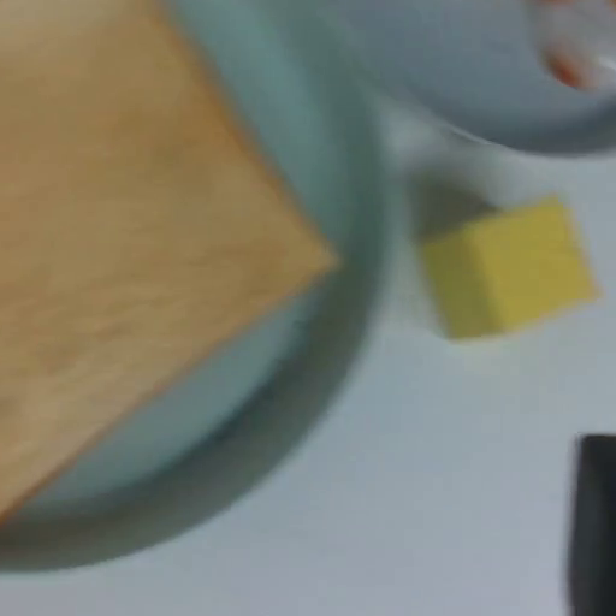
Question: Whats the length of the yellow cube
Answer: Lengthwise, the yellow cube comes in at around 4.9 centimetres.

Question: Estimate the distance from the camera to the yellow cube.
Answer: The camera is separated from the yellow cube by 31.6 centimetres.

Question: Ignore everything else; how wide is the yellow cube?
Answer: A grasp on the yellow cube requires a jaw opening of about 3.3 centimetres.

